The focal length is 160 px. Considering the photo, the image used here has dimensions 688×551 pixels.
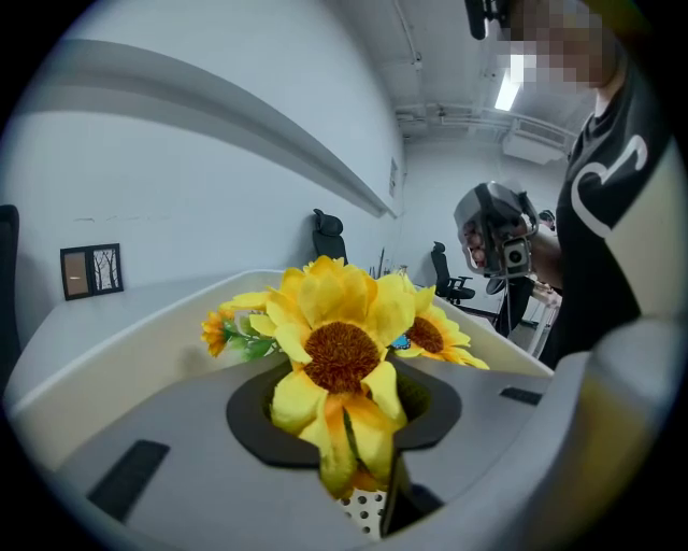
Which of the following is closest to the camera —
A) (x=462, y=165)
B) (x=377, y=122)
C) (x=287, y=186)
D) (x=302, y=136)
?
(x=302, y=136)

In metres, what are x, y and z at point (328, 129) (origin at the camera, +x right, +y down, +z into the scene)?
(-0.075, -0.831, 0.767)

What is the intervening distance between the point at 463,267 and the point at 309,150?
9.077ft

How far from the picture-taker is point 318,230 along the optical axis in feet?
3.096

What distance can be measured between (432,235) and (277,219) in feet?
8.360

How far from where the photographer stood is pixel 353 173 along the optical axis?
3.706 ft

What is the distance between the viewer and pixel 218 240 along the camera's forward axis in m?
0.577

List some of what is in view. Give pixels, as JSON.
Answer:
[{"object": "basket wall", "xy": [129, 344]}]

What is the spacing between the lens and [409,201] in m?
2.598

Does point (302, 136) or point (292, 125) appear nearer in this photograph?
point (292, 125)

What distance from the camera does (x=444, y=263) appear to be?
233.9 cm

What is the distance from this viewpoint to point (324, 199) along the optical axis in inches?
44.47

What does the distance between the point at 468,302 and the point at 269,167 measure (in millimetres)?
3209

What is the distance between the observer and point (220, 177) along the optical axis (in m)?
0.511

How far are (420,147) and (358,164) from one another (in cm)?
220.6

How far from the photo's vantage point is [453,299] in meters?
2.093

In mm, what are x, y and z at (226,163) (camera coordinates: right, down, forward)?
(-472, -448, 509)

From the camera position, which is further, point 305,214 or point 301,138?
point 305,214
